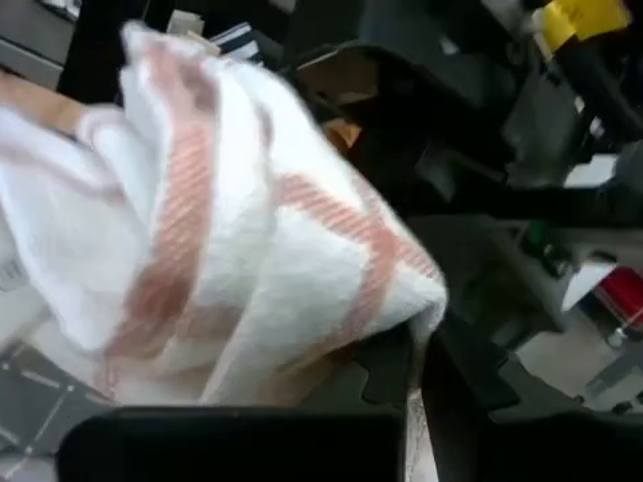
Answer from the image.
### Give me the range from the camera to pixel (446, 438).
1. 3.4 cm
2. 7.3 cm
2. 7.3 cm

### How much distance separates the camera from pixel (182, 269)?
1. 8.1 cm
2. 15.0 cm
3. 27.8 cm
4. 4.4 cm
1. 8.1 cm

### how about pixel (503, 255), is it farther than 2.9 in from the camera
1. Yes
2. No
1. Yes

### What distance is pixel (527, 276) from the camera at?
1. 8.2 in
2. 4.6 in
2. 4.6 in

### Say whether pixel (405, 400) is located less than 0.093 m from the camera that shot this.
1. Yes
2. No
1. Yes

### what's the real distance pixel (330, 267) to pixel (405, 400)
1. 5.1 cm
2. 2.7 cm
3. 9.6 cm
2. 2.7 cm

